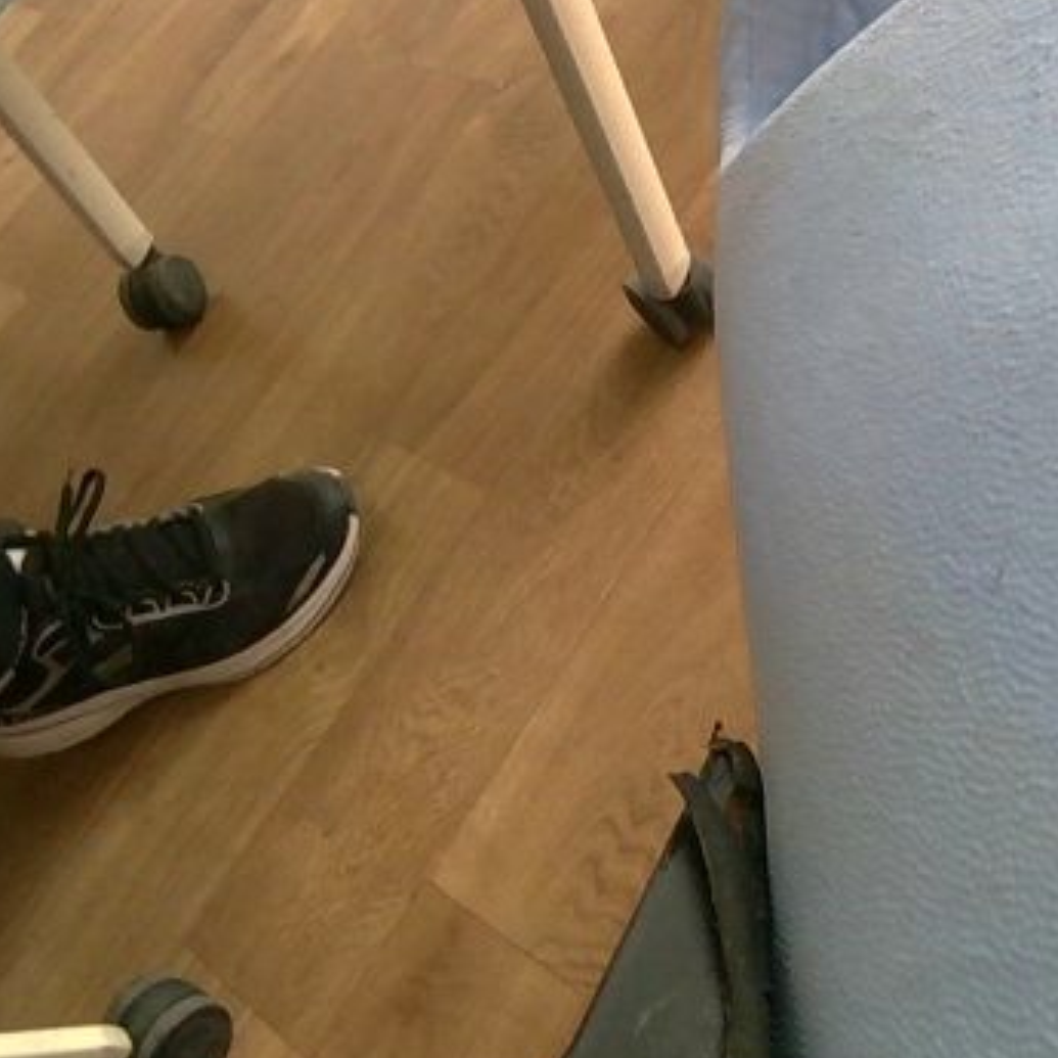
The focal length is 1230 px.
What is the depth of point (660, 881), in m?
0.072
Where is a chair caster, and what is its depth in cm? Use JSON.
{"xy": [176, 1028], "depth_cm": 60.2}
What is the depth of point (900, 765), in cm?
6.8
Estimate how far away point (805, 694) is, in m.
0.075
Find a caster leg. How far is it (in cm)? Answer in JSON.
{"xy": [164, 292], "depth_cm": 86.3}
